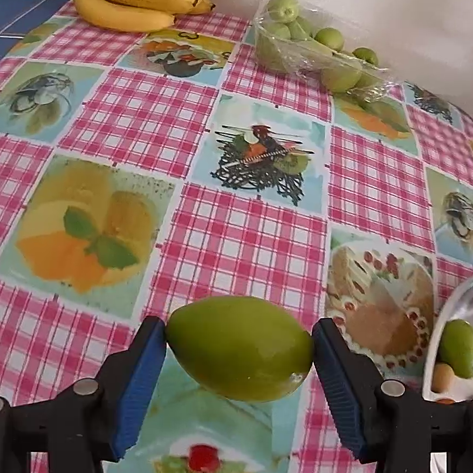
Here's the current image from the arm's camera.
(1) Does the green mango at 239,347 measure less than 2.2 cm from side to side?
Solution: No
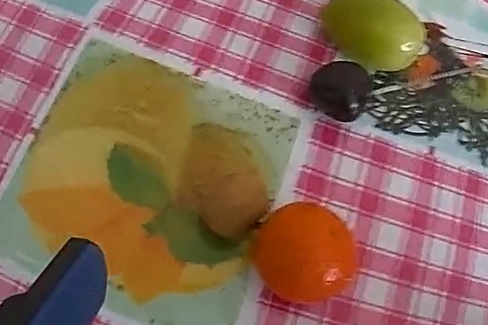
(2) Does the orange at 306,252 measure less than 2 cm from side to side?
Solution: No
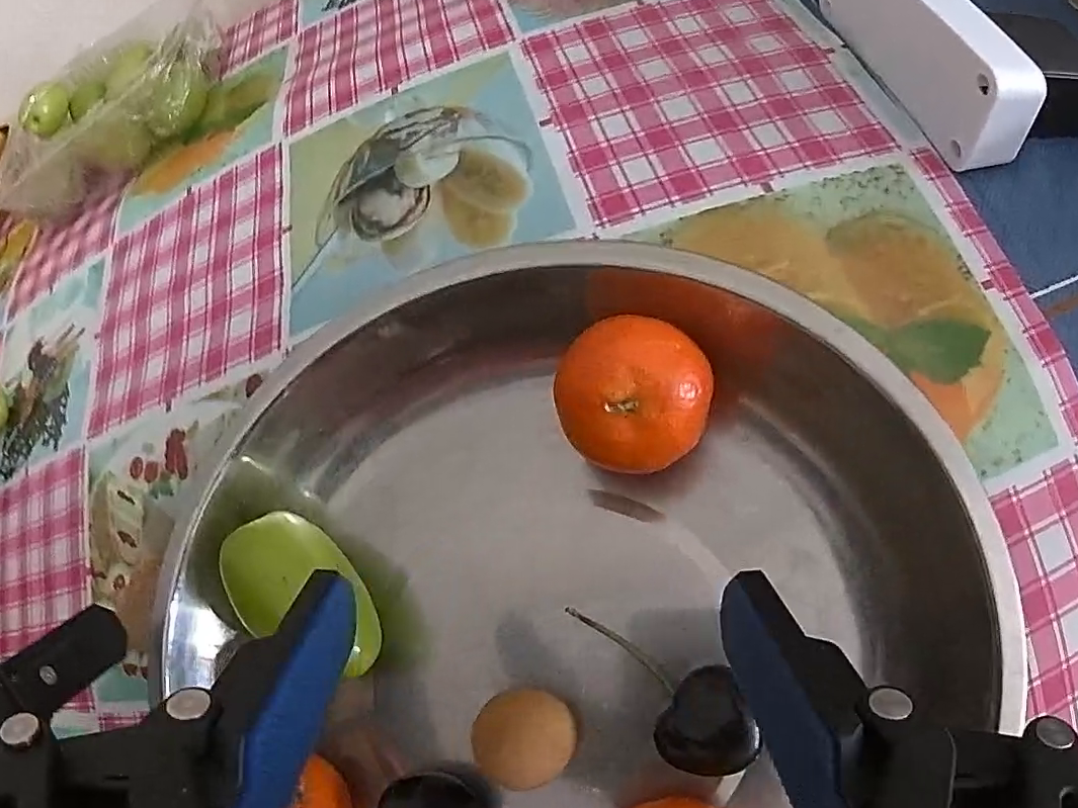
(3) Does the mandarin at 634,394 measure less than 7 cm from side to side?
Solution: Yes
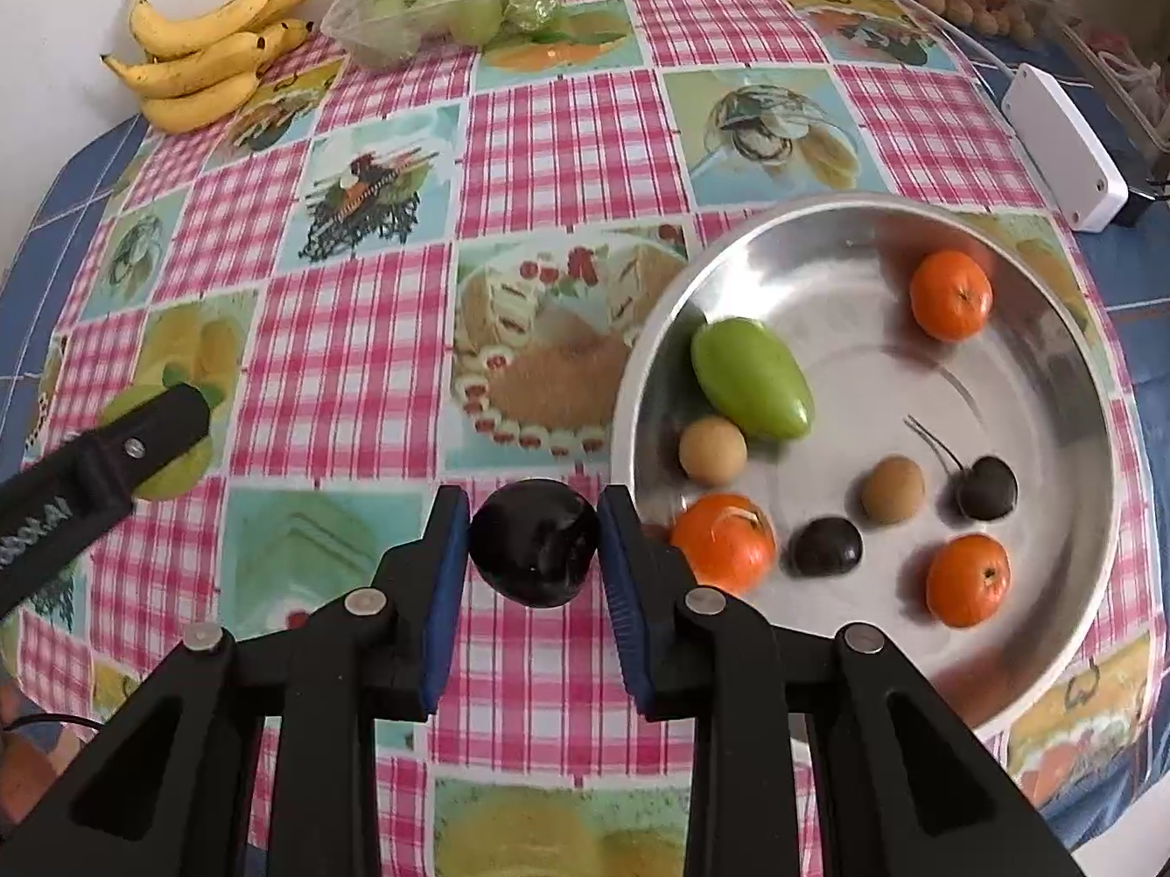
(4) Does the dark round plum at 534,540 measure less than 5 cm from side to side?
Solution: Yes
